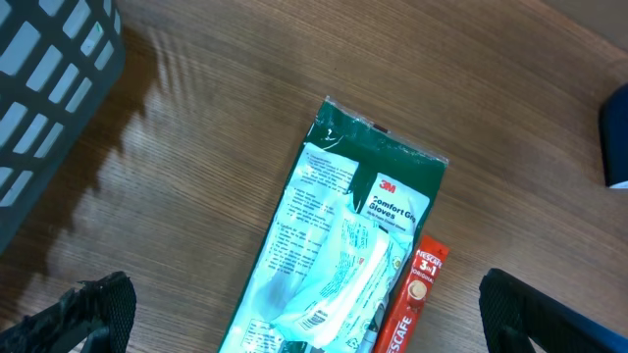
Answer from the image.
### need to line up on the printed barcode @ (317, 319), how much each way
Right: 0.003 m; down: 0.130 m.

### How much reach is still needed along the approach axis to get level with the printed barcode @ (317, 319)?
0.098 m.

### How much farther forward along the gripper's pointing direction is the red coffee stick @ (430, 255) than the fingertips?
0.168 m.

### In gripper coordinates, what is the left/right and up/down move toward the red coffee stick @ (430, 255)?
Right: 0.110 m; down: 0.128 m.

